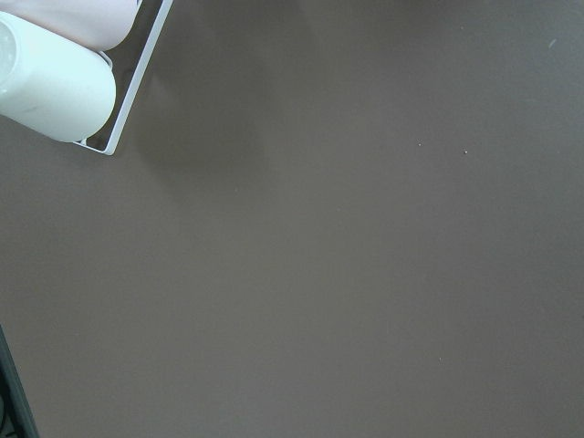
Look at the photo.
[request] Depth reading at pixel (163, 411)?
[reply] Around 15.9 inches
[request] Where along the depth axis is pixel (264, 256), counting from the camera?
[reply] Around 15.8 inches
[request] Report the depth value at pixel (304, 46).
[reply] Around 15.9 inches
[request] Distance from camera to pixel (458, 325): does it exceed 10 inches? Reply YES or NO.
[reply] YES
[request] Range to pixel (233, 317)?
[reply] Around 15.8 inches
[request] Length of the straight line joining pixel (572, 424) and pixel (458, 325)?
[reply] Around 5.2 inches
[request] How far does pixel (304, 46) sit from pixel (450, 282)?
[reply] Around 10.2 inches
